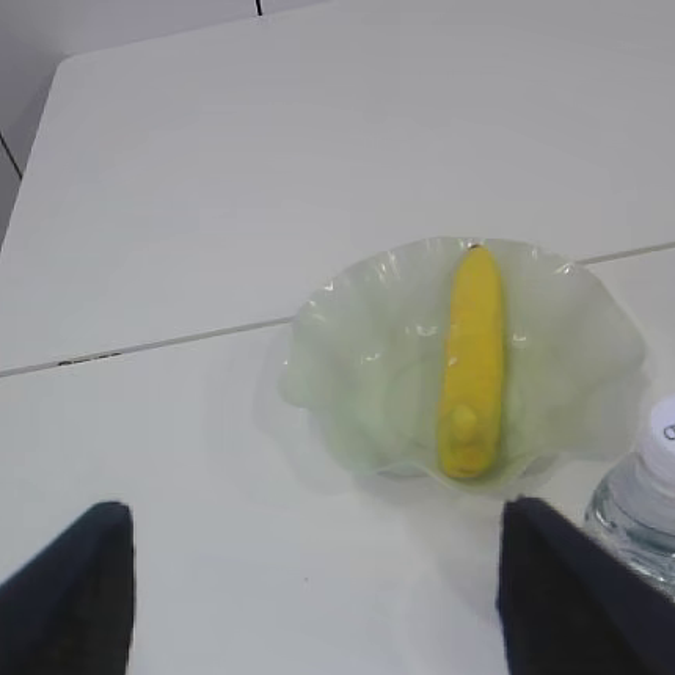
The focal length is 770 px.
Along the gripper's pointing direction, the yellow banana lies ahead of the fingertips by 0.255 m.
Along the gripper's pointing direction, the pale green plate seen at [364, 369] lies ahead of the fingertips by 0.400 m.
With the gripper as reference, the yellow banana sits to the right.
For the fingers to line up with the pale green plate, the hand should shift 0.040 m right.
